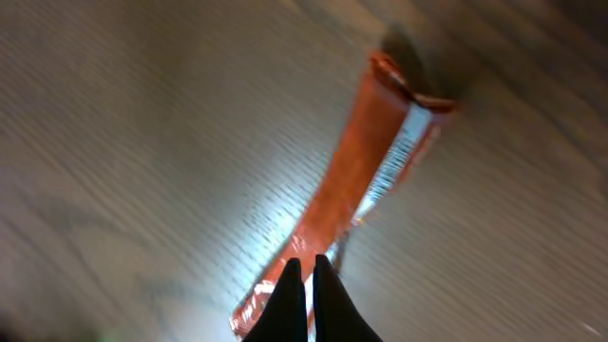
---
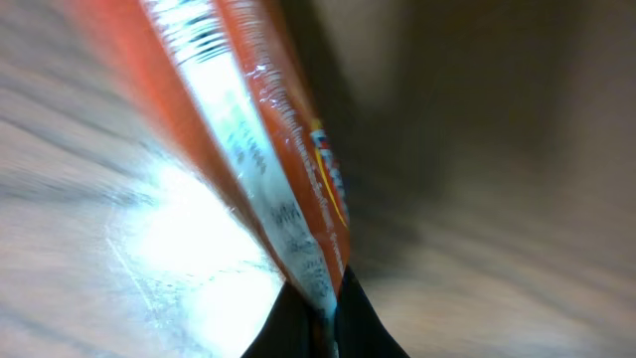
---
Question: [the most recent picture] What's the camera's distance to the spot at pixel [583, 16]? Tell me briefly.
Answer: Approximately 9.8 cm.

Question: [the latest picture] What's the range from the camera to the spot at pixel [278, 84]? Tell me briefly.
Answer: Depth: 9.2 cm.

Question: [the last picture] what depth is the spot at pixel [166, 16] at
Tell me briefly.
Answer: 8.8 cm.

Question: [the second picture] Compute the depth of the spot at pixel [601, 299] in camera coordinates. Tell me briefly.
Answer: About 12.7 cm from the camera.

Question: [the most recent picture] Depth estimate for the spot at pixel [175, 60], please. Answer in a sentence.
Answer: It's roughly 9.2 cm from the lens.

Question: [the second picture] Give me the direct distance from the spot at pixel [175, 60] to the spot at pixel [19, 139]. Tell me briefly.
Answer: Roughly 5.9 cm.

